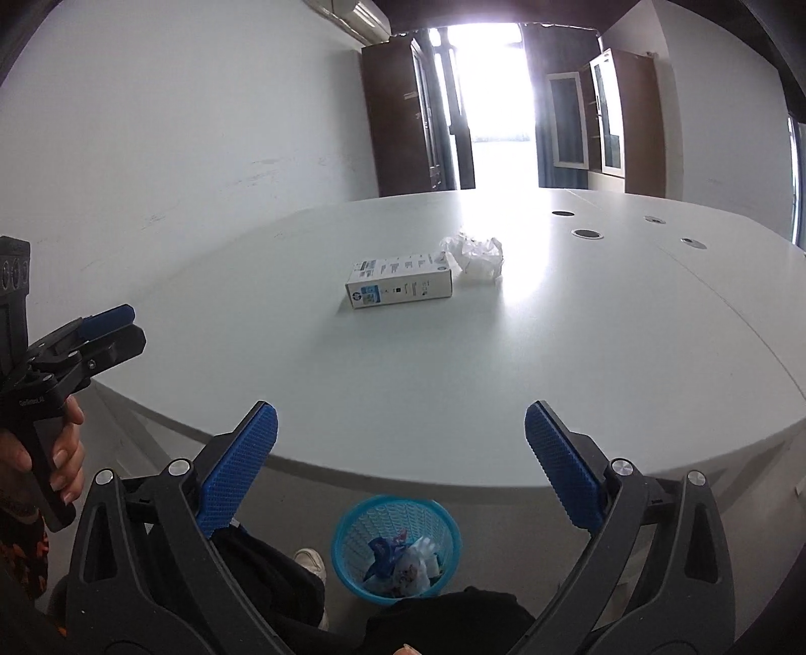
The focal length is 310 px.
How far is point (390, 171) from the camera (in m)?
2.39
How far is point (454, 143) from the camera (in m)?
3.06
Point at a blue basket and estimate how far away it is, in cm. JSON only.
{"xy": [382, 515], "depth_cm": 63.2}
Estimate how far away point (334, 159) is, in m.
1.73
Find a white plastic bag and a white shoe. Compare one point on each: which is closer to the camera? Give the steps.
White plastic bag: pixel (479, 260), depth ~ 35.7 cm
White shoe: pixel (306, 558), depth ~ 63.5 cm
Comparison: 35.7 < 63.5
Closer: white plastic bag
